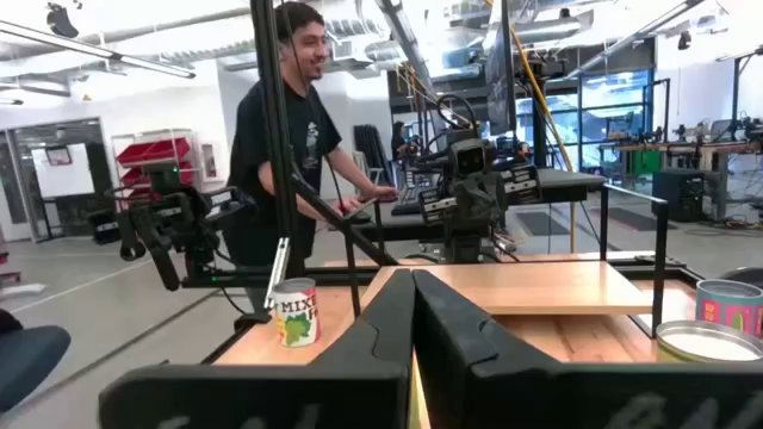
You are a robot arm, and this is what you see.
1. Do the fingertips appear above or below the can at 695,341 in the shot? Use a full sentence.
The fingertips appear above the can at 695,341 in the shot.
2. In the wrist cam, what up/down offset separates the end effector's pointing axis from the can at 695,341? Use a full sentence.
The up/down offset of the can at 695,341 from the tool axis, in the gripper's frame, is 0.207m down.
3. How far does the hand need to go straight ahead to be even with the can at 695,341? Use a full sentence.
The forward distance from the fingertips along the gripper's pointing direction to the can at 695,341 is 0.236m.
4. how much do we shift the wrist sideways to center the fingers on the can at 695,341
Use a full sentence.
Laterally, the can at 695,341 lies away from the gripper tips by 0.322m to the right.
